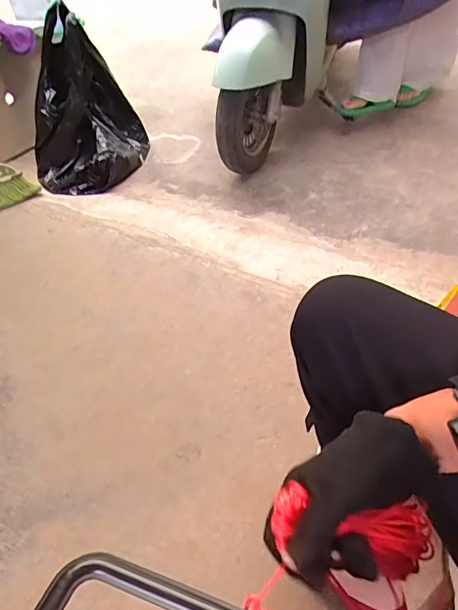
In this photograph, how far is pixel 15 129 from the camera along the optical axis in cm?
202.5

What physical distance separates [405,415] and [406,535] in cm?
8.9

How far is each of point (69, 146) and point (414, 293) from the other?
1.27m

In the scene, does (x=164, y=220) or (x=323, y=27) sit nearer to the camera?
(x=164, y=220)

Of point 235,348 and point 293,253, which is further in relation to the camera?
point 293,253

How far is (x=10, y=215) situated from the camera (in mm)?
1575

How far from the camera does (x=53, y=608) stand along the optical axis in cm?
29.0

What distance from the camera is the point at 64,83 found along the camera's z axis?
1541mm

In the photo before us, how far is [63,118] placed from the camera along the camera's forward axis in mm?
1613

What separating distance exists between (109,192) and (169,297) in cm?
64.1

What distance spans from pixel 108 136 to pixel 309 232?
83.8cm

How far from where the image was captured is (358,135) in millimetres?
1675

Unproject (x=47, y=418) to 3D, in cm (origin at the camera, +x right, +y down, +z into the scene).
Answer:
(-38.0, 23.8, 98.1)

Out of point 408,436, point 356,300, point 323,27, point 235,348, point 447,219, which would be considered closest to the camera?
point 408,436

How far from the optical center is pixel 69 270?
4.376 ft

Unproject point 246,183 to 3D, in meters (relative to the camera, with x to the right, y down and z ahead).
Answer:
(0.060, -0.418, 1.603)

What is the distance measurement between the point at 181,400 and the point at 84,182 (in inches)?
41.20

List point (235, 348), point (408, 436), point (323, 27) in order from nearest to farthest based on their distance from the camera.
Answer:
point (408, 436), point (235, 348), point (323, 27)

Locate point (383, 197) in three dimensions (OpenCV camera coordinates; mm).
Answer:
(476, -333, 1427)

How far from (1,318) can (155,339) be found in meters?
0.43

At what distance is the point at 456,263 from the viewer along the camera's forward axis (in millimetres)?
1191

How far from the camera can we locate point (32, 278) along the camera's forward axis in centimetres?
131.8

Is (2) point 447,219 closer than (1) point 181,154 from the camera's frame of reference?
Yes
